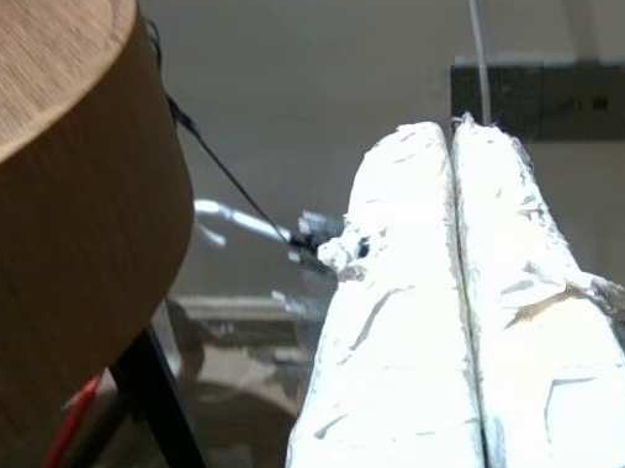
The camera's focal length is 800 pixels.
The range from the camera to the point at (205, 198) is 91 centimetres.
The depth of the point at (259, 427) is 96 centimetres.
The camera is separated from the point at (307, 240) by 85 centimetres.
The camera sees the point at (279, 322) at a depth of 104 centimetres.
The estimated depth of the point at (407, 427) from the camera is 7 centimetres.
